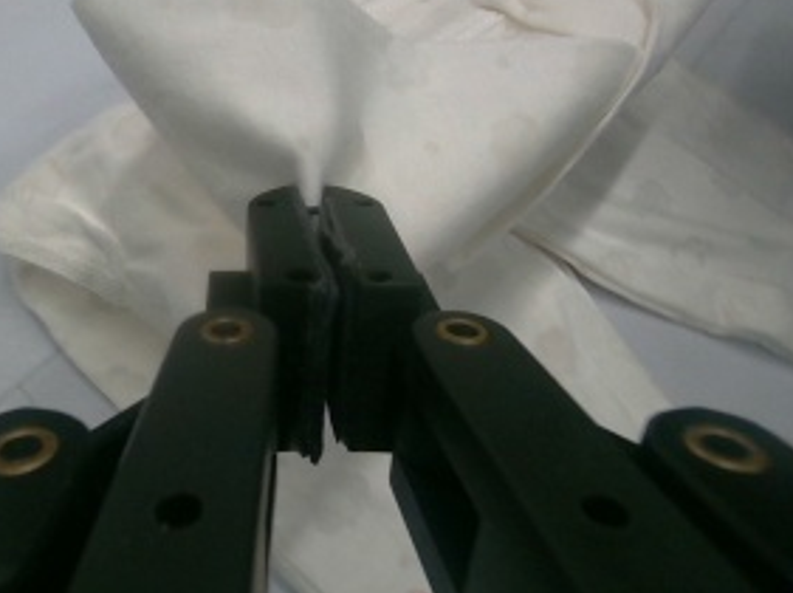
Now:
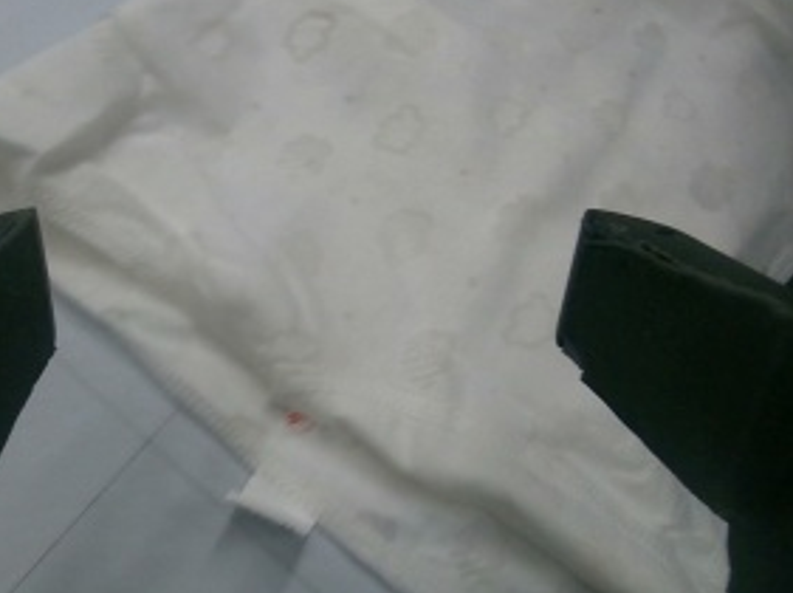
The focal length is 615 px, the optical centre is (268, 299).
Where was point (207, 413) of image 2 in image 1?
out of view
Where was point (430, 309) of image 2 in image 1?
hidden
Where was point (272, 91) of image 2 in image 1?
hidden
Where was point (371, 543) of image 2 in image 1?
out of view
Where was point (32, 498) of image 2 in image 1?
out of view
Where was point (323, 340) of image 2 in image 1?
hidden
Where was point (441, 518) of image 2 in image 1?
out of view
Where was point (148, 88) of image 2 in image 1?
hidden
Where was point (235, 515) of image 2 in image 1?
out of view
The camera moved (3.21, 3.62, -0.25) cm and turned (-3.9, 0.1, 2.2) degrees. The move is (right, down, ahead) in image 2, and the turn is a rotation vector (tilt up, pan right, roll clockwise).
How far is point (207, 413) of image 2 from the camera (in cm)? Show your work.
In image 1: out of view, so can't triangulate
Depth by eye ≈ 16.4 cm
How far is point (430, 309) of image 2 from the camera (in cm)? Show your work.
In image 1: hidden, so can't triangulate
Depth by eye ≈ 18.2 cm
